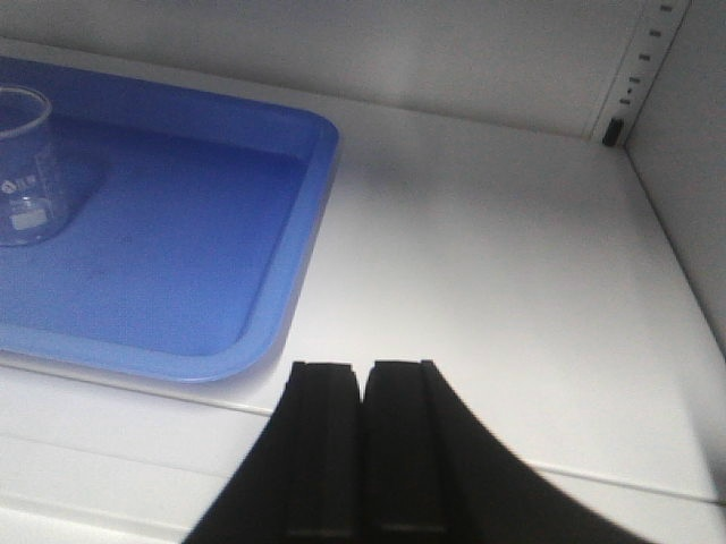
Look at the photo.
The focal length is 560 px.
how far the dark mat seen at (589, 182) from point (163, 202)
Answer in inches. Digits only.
not in frame

How far away from the viewer does the blue tray seen at (284, 283) sit? Answer in inches. Digits only.
11.5

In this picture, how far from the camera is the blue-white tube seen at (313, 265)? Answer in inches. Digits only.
not in view

How much distance separates the camera from point (302, 252)? Answer in inches. Digits only.
12.5

